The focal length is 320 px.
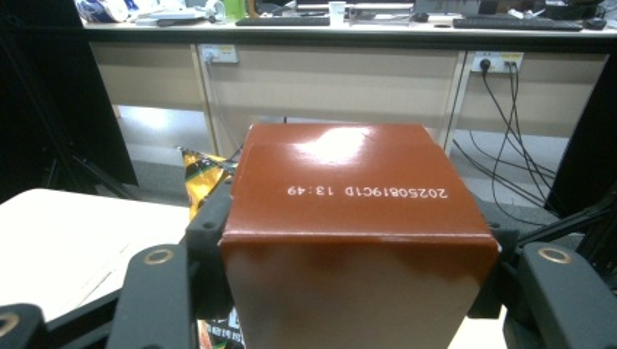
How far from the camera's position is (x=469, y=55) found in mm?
1251

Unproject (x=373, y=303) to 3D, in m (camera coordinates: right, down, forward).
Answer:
(0.015, 0.030, 0.074)

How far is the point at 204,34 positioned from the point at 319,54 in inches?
22.68

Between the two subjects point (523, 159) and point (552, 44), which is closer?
point (552, 44)

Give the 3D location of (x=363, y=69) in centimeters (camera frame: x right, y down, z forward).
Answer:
(24.0, -46.8, 139.0)

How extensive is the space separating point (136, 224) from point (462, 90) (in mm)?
1326

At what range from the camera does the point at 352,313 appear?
3.03 inches

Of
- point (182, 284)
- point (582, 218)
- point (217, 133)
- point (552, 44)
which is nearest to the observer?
point (182, 284)

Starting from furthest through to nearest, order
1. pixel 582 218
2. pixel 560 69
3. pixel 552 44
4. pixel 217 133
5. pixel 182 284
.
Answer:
1. pixel 217 133
2. pixel 560 69
3. pixel 582 218
4. pixel 552 44
5. pixel 182 284

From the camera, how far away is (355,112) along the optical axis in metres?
1.508

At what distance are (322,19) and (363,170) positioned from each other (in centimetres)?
147.8

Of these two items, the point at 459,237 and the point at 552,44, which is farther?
the point at 552,44

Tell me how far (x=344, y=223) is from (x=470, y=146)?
2.139 metres

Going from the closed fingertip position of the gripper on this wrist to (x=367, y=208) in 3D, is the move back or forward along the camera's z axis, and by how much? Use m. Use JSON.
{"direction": "back", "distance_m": 0.044}

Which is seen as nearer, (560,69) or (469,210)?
(469,210)

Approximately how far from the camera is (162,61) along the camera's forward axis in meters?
1.534

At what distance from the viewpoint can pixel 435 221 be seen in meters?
0.066

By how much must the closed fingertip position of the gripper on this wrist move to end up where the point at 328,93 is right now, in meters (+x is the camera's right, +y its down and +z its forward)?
(0.084, -0.390, 1.374)

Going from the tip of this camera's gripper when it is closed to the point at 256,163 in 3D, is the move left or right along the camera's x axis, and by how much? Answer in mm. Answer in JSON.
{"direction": "left", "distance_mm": 22}

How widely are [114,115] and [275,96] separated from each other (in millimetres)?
695

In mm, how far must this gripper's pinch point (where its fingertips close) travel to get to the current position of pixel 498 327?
305

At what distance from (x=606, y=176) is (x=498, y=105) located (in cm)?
46.3

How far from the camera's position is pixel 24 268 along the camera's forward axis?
390 millimetres

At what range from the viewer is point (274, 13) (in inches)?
65.47

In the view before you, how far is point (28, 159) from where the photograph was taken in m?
1.208

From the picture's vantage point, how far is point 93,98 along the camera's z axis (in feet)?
3.775

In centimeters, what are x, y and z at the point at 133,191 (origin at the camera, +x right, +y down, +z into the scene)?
(-87.5, 7.9, 157.3)
